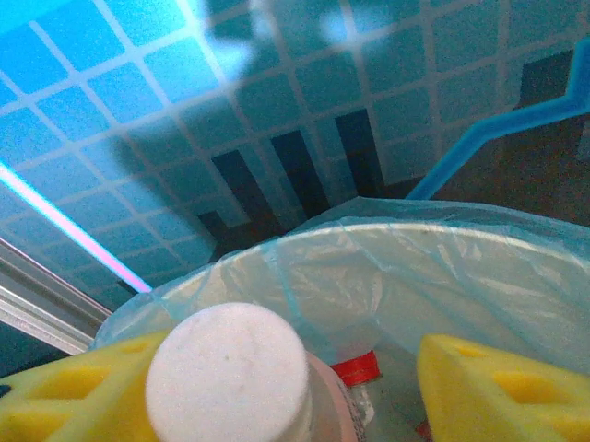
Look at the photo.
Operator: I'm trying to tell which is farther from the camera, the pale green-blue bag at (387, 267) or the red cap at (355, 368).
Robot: The red cap
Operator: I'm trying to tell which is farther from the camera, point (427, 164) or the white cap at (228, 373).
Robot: Point (427, 164)
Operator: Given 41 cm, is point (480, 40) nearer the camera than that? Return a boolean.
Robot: True
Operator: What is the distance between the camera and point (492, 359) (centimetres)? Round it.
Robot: Approximately 7 cm
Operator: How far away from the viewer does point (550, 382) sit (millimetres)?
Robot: Approximately 67 mm
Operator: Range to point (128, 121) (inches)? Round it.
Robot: Approximately 9 in
